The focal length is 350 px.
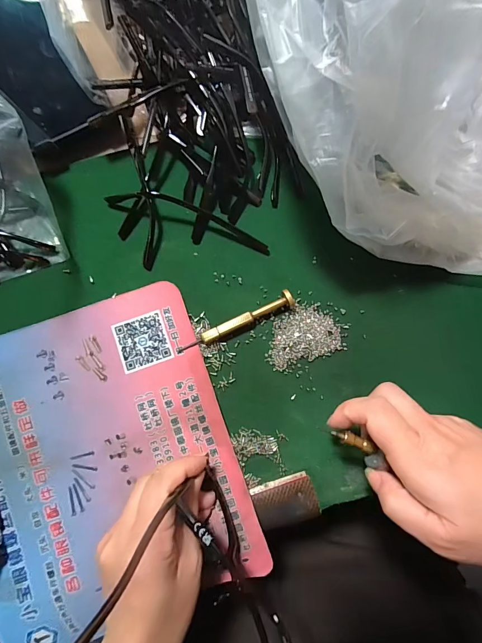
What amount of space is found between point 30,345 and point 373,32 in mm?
283

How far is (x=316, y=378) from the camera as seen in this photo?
27.2cm

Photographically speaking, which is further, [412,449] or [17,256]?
[17,256]

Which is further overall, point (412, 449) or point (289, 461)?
point (289, 461)

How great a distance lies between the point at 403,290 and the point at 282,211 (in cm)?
11.7

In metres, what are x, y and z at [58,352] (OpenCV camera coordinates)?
(-0.140, 0.024, 0.267)

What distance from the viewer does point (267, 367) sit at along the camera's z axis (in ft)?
0.89

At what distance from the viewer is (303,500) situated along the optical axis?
259 millimetres

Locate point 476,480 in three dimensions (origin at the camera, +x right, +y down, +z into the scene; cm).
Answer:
(12.0, 8.1, 17.7)

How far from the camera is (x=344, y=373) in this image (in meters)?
0.27

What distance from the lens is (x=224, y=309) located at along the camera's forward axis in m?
0.28

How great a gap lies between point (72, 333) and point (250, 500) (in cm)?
18.4

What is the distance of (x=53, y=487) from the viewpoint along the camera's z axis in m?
0.26

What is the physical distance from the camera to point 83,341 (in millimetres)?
267

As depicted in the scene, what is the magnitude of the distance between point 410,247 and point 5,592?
38.3 centimetres

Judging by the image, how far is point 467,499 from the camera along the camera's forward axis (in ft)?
0.57

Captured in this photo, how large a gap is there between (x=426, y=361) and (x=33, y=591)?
1.106ft

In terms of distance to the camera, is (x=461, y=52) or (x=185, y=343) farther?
(x=185, y=343)

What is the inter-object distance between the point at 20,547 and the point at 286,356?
239mm

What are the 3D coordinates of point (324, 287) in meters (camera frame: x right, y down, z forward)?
(0.067, -0.027, 0.277)

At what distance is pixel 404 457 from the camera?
192 millimetres
